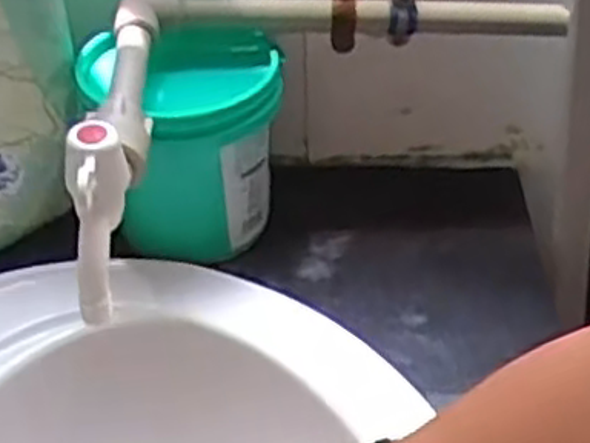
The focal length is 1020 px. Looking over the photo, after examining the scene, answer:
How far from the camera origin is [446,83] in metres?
0.731

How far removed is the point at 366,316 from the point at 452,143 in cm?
18.3

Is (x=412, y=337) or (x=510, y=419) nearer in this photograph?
(x=510, y=419)

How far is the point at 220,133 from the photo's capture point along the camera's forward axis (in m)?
0.624

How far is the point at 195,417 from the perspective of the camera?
63.2 centimetres

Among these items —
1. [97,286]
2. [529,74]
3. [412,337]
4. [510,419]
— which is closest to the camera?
[510,419]

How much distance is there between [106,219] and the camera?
0.519m

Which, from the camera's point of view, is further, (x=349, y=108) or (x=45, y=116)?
(x=349, y=108)

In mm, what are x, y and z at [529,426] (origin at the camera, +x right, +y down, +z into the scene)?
(90, 79, 391)

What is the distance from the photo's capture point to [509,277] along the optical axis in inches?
27.21

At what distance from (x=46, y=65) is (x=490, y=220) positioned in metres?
0.325

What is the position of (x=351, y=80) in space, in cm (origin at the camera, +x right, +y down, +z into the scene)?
(4.0, -9.9, 72.1)

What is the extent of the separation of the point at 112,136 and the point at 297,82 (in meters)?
0.238

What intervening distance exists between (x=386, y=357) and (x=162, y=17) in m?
0.257

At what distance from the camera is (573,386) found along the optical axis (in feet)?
1.260

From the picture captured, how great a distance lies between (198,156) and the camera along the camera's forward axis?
63.9 centimetres

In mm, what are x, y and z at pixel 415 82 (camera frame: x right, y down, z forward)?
(86, -99, 729)

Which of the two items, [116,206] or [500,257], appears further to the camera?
[500,257]

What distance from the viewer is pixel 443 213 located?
2.431 feet

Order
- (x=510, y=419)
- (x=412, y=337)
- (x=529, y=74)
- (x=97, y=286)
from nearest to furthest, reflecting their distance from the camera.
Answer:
1. (x=510, y=419)
2. (x=97, y=286)
3. (x=412, y=337)
4. (x=529, y=74)

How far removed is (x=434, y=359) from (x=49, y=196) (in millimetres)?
276

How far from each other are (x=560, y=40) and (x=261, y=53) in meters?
0.197

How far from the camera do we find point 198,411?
633mm
